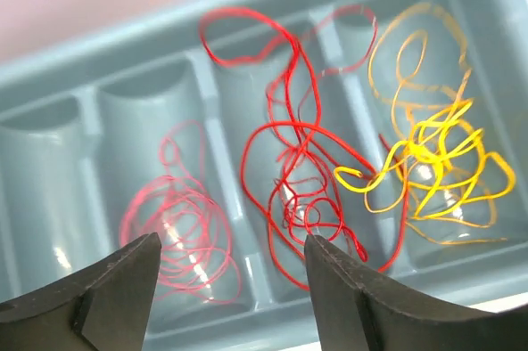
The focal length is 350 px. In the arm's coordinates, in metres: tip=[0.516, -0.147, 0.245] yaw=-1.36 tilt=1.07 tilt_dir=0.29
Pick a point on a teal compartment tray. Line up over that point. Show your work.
Teal compartment tray: at (62, 126)
Going straight down, the gripper lands at: (266, 253)
Offset right in the image ≈ -0.228 m
Offset up in the image ≈ 0.141 m
Image right, in the arm's axes = (cos(yaw), sin(yaw)) = (cos(-1.36), sin(-1.36)) = (0.209, -0.978)
Image up, in the arm's axes = (-sin(yaw), cos(yaw)) = (0.978, 0.209)
Move = offset right × image right + offset up × image up = -0.228 × (0.209, -0.978) + 0.141 × (0.978, 0.209) = (0.090, 0.252) m
Goal = tip + move = (0.516, -0.147) + (0.090, 0.252) = (0.606, 0.105) m
Length of the move = √(0.090² + 0.252²) = 0.268 m
Lined up before moving (within 0.02 m)? 0.268 ≥ 0.02, so no
